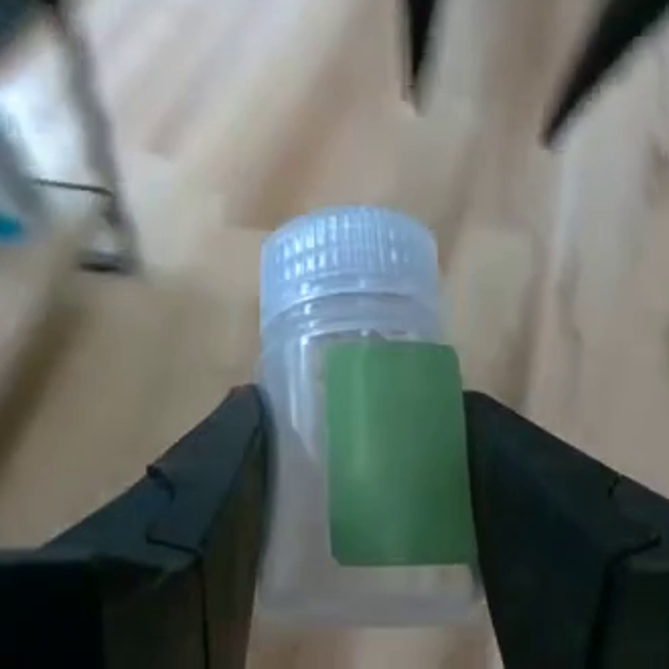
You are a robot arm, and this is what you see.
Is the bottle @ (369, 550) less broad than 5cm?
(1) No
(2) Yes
(2)
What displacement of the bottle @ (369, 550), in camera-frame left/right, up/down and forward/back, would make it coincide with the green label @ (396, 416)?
Right: 0.4cm; up: 1.7cm; forward: 0.6cm.
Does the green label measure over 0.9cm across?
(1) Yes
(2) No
(1)
